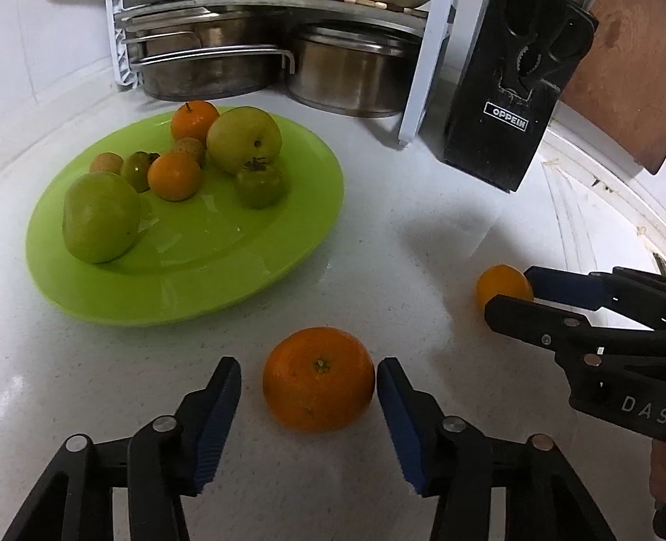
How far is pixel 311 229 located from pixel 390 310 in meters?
0.06

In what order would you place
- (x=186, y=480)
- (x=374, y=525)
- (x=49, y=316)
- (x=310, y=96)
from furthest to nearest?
(x=310, y=96) → (x=49, y=316) → (x=374, y=525) → (x=186, y=480)

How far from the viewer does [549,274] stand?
0.15m

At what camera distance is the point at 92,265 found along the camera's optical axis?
13.7cm

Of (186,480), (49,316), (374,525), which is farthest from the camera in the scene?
(49,316)

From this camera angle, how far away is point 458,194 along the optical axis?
24.7cm

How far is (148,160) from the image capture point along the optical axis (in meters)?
0.18

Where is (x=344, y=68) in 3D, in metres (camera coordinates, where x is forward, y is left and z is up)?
(0.269, -0.015, 0.201)

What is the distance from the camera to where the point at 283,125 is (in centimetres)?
23.6

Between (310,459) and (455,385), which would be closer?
(310,459)

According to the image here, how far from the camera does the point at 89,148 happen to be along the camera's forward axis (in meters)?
0.19

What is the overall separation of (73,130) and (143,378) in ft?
1.10

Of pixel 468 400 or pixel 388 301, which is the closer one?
pixel 468 400

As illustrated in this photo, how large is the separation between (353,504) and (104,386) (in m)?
0.12

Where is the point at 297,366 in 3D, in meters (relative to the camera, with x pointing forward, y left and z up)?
(0.103, 0.012, -0.032)

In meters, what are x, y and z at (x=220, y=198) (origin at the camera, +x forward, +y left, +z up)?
(0.190, 0.071, 0.047)

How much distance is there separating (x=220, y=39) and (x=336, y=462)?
36.7cm

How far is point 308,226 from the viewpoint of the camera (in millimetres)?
169

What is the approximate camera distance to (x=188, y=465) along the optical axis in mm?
60

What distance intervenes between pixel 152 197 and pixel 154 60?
150mm

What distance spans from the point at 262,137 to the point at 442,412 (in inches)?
7.07

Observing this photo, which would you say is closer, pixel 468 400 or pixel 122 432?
pixel 122 432

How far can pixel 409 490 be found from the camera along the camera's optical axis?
107 millimetres
